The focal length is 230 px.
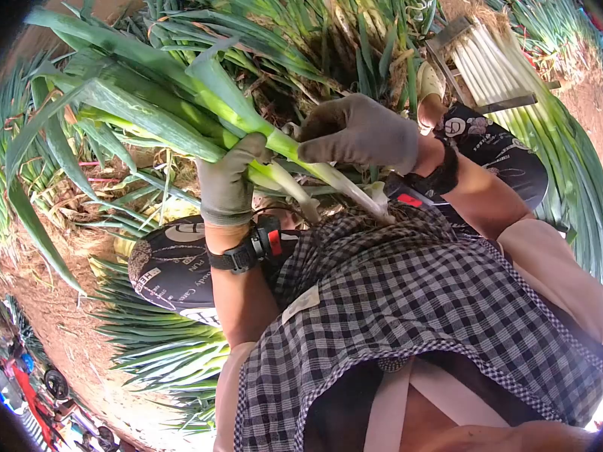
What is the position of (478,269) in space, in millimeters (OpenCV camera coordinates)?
(160, 40, 162)

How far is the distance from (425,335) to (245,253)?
222 mm

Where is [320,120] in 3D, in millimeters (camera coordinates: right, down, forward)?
(19, -112, 227)

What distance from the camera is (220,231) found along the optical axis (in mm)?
265

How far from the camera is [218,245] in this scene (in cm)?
27.1

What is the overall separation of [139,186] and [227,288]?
0.679m

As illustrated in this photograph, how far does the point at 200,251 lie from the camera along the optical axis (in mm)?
322

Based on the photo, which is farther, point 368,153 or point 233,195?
point 233,195

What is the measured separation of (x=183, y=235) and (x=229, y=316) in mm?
139

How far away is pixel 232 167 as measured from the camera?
22.0 cm

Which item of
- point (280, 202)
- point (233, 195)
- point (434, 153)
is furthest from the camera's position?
point (280, 202)

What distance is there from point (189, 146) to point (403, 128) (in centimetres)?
19.9

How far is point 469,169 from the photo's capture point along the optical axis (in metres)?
0.206

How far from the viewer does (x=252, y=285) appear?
0.308m

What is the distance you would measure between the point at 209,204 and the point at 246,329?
0.617ft

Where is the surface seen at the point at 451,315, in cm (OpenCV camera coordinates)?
(11.5, 6.9, 14.1)

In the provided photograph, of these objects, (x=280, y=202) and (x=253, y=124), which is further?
(x=280, y=202)

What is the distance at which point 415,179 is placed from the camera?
24.9cm

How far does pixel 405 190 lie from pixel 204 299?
32.3 cm

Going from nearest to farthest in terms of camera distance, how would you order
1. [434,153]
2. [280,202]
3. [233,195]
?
[434,153] → [233,195] → [280,202]

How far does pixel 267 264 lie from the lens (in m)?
0.330

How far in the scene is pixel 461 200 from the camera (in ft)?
0.770
